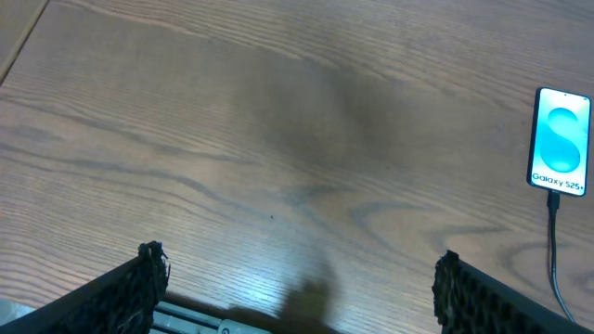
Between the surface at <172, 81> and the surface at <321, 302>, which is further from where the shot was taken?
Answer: That would be the surface at <172, 81>.
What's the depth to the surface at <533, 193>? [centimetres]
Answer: Somewhere near 42.0 centimetres.
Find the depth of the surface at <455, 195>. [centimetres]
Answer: Approximately 42.2 centimetres.
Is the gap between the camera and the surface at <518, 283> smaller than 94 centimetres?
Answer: yes
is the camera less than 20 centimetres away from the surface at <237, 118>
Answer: no
